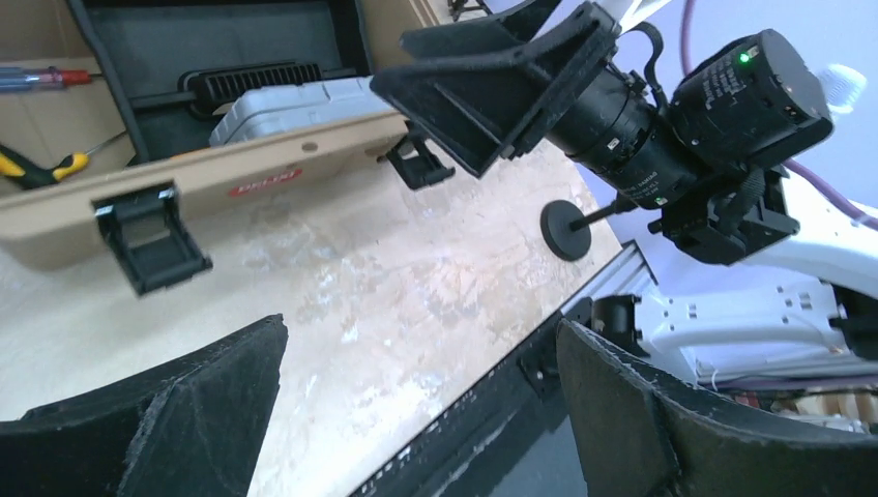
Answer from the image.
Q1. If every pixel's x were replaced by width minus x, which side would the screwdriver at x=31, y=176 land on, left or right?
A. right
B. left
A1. A. right

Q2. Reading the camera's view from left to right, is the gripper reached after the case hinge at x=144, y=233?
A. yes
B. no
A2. A. yes

